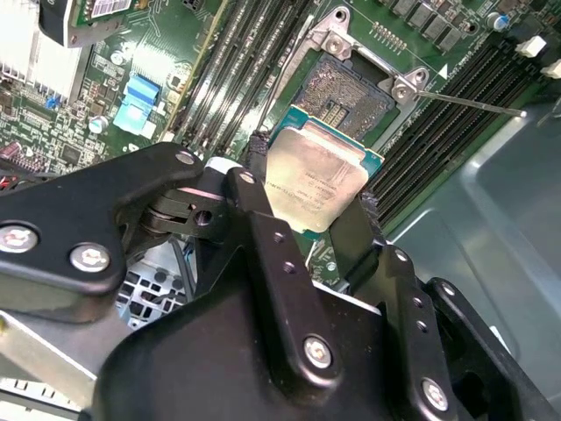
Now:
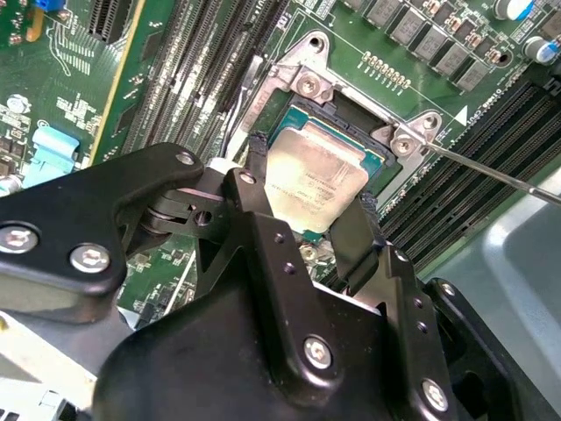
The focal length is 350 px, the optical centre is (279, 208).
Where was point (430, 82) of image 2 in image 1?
[421, 45]
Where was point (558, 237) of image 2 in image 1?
[513, 161]
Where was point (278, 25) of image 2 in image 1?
[314, 1]
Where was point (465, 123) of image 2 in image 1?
[445, 77]
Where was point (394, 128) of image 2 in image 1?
[395, 79]
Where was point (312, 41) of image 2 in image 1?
[337, 14]
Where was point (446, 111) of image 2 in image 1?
[432, 67]
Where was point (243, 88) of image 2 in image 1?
[286, 47]
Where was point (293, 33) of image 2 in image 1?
[324, 7]
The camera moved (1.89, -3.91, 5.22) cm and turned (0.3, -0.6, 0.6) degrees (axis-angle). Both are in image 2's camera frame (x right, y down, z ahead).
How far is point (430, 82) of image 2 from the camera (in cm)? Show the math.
Same point in image 1: (421, 45)
Lens distortion: small
Corrected for the turn = (421, 45) rotated by (-0.3, 0.6, -0.6) degrees = (423, 45)
Shift in y = 45 - 82 = -37 px
Pixels from centre = 45 - 208 = -163 px
Depth = (focal length · move down - pixels from centre · move ahead) / shift = (350 · (-3.91) - (-163) · 5.22) / (-37) = (-1368.5 - (-850.86)) / (-37) = -517.64 / (-37) = 14.0 cm
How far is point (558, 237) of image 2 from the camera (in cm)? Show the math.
Same point in image 1: (513, 161)
Lens distortion: small
Corrected for the turn = (513, 161) rotated by (-0.3, 0.6, -0.6) degrees = (518, 160)
Shift in y = 160 - 237 = -77 px
Pixels from centre = 160 - 208 = -48 px
Depth = (focal length · move down - pixels from centre · move ahead) / shift = (350 · (-3.91) - (-48) · 5.22) / (-77) = (-1368.5 - (-250.56)) / (-77) = -1117.94 / (-77) = 14.5 cm
